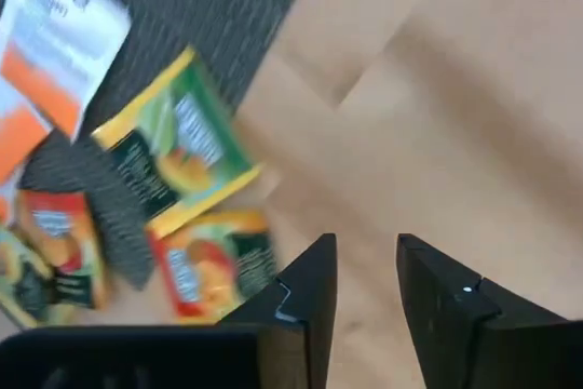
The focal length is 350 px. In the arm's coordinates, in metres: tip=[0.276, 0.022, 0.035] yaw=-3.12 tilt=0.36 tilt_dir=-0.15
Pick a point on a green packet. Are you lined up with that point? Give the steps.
Green packet: at (175, 142)
Spot straight below the gripper: (402, 209)
Offset right in the picture ≈ -0.110 m
Offset up in the picture ≈ 0.023 m
Picture right, in the arm's axes = (cos(yaw), sin(yaw)) = (cos(-3.12), sin(-3.12)) = (-1.000, -0.022)
Picture up, in the arm's axes = (-sin(yaw), cos(yaw)) = (0.022, -1.000)
Move = offset right × picture right + offset up × picture up = -0.110 × (-1.000, -0.022) + 0.023 × (0.022, -1.000) = (0.111, -0.021) m
New position = tip + move = (0.276, 0.022) + (0.111, -0.021) = (0.387, 0.001) m
Distance to move = √(0.111² + (-0.021)²) = 0.113 m
Lined up (within 0.02 m)? 0.113 ≥ 0.02, so no
